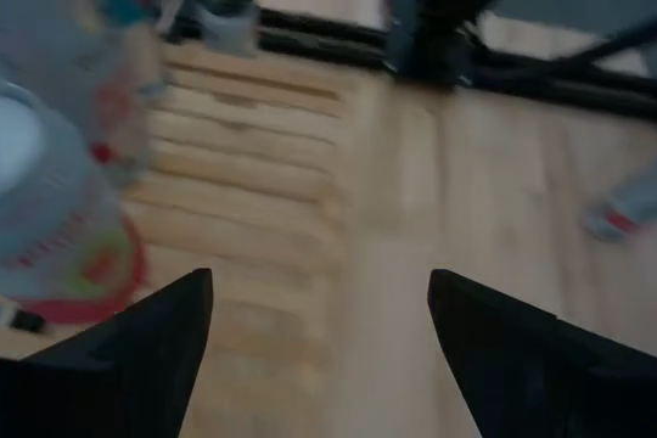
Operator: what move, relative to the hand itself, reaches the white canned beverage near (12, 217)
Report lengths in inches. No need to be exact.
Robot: left by 4 in / up by 1 in / forward by 1 in
